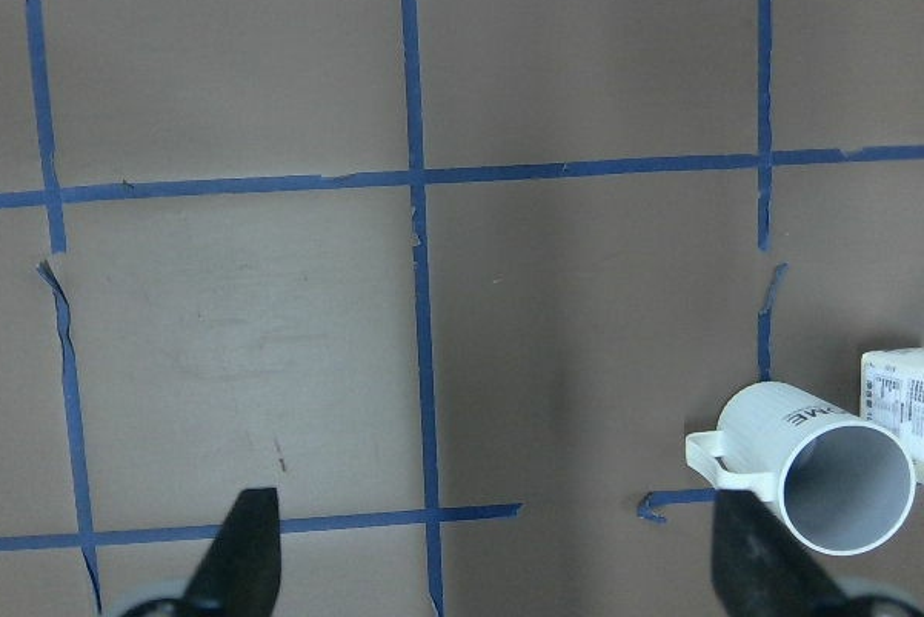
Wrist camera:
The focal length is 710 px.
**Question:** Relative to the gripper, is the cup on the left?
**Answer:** No.

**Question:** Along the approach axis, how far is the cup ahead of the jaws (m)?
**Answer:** Approximately 0.300 m.

